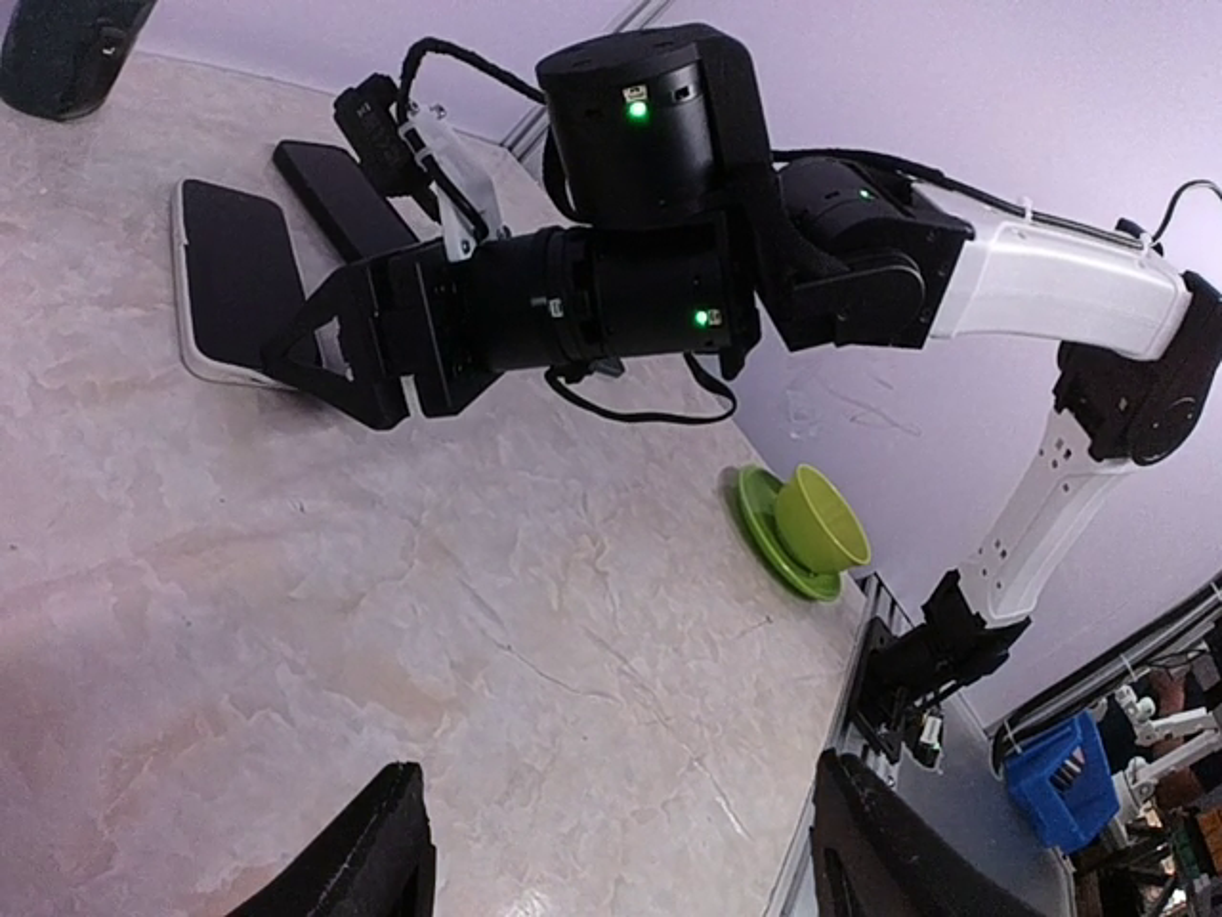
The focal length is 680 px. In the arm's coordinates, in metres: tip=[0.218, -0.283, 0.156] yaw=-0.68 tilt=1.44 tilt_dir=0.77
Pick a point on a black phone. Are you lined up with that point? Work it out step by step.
Black phone: pixel (235, 266)
Spot straight below the gripper: below the picture
Error right in the picture ~ -0.146 m
Error up in the picture ~ 0.262 m
Picture right, in the arm's axes = (cos(yaw), sin(yaw)) = (cos(-0.68), sin(-0.68)) = (0.778, -0.629)
Picture up, in the arm's axes = (-sin(yaw), cos(yaw)) = (0.629, 0.778)
Move = error right * picture right + error up * picture up = -0.146 * (0.778, -0.629) + 0.262 * (0.629, 0.778) = (0.051, 0.296) m
Target = tip + move = (0.218, -0.283) + (0.051, 0.296) = (0.269, 0.013) m
Distance to move = sqrt(0.051**2 + 0.296**2) = 0.300 m
Lined up (within 0.02 m)? 0.300 >= 0.02, so no
